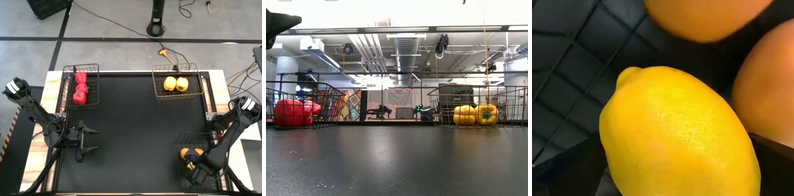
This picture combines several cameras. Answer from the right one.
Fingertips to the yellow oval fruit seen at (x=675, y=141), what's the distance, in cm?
3.6 cm.

